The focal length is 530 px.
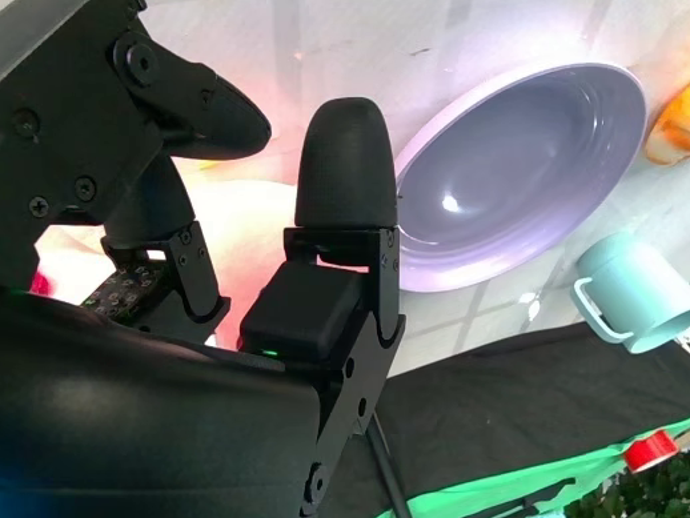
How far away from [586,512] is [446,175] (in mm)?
4123

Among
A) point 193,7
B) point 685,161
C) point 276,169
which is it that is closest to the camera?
point 193,7

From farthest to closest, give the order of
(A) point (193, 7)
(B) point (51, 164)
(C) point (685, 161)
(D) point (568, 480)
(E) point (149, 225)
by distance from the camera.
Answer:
1. (D) point (568, 480)
2. (C) point (685, 161)
3. (A) point (193, 7)
4. (E) point (149, 225)
5. (B) point (51, 164)

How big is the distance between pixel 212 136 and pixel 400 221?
0.265 metres

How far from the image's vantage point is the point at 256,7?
0.216 metres

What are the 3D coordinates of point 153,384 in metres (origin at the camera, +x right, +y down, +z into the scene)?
(-0.023, 0.015, 0.064)

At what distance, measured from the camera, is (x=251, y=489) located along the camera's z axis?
0.250 feet

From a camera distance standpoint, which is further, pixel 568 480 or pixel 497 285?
pixel 568 480

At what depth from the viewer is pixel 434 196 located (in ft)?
1.169

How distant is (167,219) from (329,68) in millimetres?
150

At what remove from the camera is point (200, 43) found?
0.218 m

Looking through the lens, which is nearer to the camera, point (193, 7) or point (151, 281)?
point (151, 281)

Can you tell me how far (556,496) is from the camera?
1152 millimetres

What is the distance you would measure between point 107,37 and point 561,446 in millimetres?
972

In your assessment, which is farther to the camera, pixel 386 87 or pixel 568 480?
pixel 568 480

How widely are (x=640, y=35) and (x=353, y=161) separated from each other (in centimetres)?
27.4

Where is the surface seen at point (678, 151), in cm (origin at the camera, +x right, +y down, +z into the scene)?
(24.7, -8.0, 39.2)

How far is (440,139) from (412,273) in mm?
110

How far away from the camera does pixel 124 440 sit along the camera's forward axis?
0.060m

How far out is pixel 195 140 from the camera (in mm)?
103

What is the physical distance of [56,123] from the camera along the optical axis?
73mm

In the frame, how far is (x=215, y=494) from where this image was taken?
7.1cm

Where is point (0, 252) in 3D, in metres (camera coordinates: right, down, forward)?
(-0.045, -0.001, 0.066)
